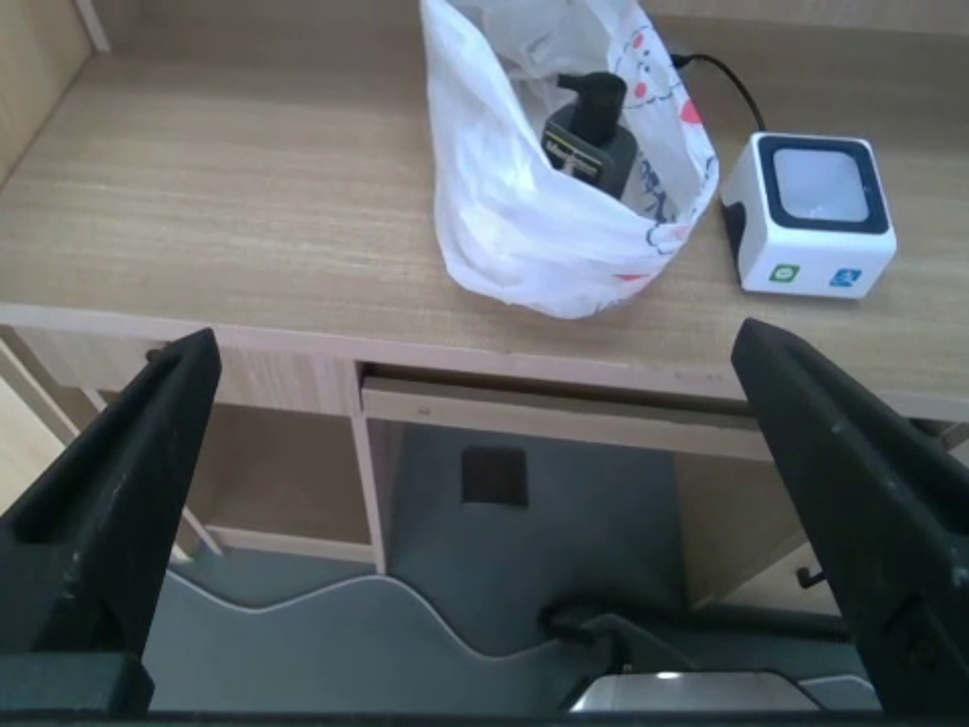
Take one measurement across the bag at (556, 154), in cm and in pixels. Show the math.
Actual span ≈ 19.2 cm
Edge pixels: (437, 163), (711, 144)
Apparent span = sqrt((711 - 437)^2 + (163 - 144)^2) = 275 px
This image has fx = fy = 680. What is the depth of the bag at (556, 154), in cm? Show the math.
Depth = focal length * actual span / apparent span = 680 * 19.2 / 275 = 47.5 cm
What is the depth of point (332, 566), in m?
1.112
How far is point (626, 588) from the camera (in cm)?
108.5
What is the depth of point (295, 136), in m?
0.608
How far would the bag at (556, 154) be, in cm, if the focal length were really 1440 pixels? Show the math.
Depth = focal length * actual span / apparent span = 1440 * 19.2 / 275 = 100.5 cm
